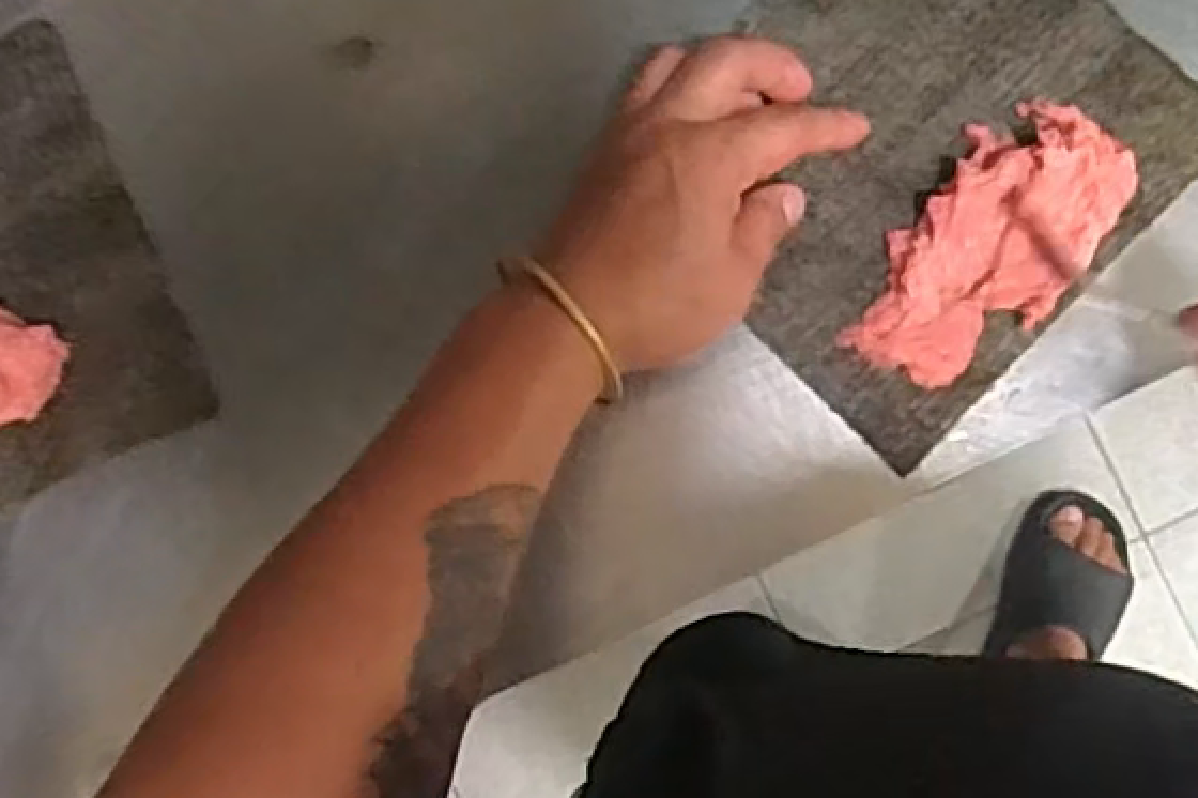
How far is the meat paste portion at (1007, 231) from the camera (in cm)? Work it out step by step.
Edges: (1092, 118), (887, 374)
Physical size ≈ 13.3 cm
Size in pixels = √((1092 - 887)² + (374 - 118)²) = 328 px
Focal length ≈ 1220 px
Distance from the camera = focal length × physical size / size in pixels = 1220 × 13.3 / 328 = 49.5 cm
